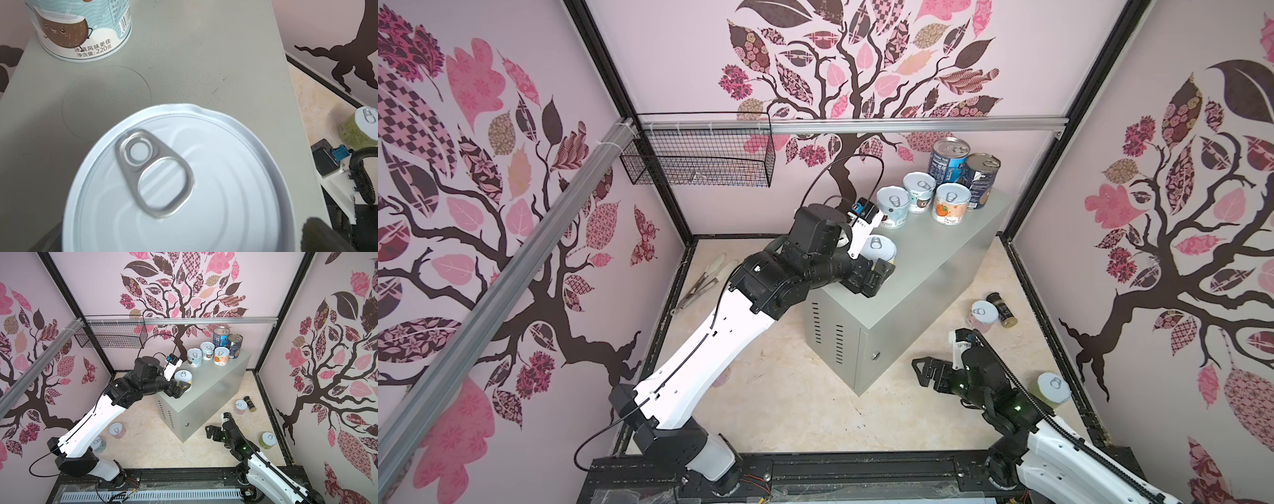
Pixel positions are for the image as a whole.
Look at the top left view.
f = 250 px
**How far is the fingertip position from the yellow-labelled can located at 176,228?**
1.5 cm

